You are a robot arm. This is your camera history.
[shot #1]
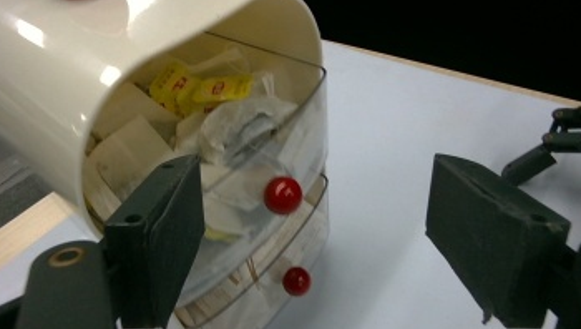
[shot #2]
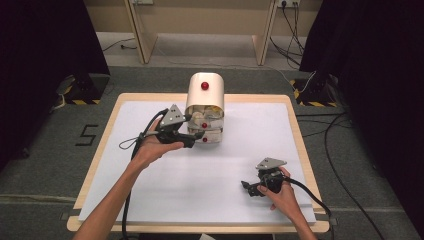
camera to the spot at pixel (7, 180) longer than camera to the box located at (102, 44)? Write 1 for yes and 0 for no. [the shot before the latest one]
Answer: 1
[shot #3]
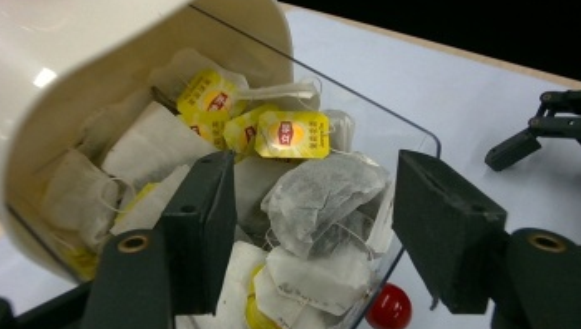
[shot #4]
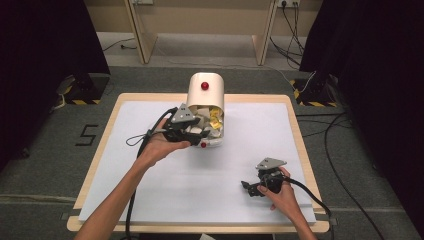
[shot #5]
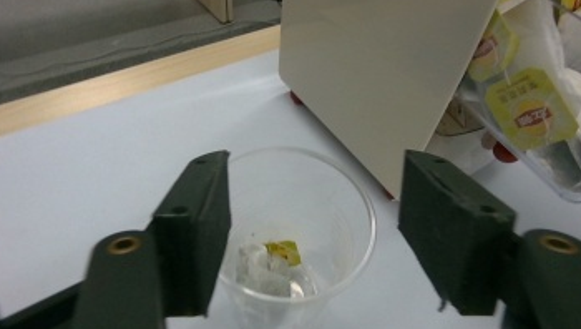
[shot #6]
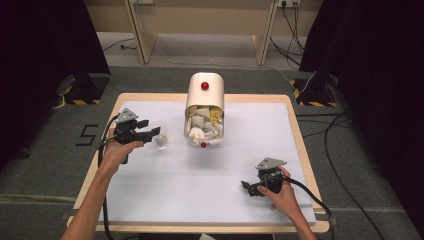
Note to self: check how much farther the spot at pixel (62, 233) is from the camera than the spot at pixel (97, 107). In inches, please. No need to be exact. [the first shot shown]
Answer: The gap is 9 inches.
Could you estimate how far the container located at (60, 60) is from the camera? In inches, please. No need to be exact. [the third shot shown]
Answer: Its depth is about 4 inches.
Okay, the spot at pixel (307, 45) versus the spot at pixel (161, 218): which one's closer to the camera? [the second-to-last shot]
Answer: The spot at pixel (161, 218) is the nearer one.
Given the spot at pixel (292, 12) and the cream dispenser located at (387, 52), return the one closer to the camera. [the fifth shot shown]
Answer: It's the cream dispenser located at (387, 52).
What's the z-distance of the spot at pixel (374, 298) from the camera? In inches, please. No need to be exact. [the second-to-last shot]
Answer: Depth: 9 inches.
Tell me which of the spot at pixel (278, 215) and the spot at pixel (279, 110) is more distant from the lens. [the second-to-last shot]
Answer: Looks like the spot at pixel (279, 110).
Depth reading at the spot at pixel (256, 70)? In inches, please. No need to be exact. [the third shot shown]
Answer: It's about 7 inches away.
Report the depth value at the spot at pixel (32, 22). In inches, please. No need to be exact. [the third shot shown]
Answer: Close to 4 inches.
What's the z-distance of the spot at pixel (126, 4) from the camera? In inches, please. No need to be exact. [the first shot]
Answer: I'd estimate 5 inches.
